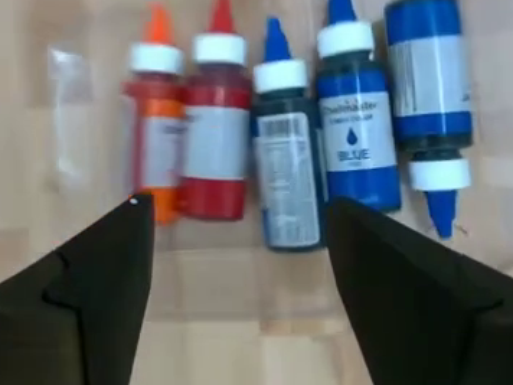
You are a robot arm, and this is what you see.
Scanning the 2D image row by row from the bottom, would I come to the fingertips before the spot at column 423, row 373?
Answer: No.
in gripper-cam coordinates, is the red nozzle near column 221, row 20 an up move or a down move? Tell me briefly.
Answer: Should be up.
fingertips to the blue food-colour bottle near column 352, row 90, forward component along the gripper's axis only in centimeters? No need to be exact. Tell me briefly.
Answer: Looks like 13 centimetres.
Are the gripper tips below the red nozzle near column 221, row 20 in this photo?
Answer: Yes.
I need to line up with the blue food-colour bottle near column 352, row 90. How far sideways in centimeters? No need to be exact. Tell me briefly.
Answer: Maybe 6 centimetres right.
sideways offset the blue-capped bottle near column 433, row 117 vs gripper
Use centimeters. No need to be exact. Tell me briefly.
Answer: About 10 centimetres right, I think.
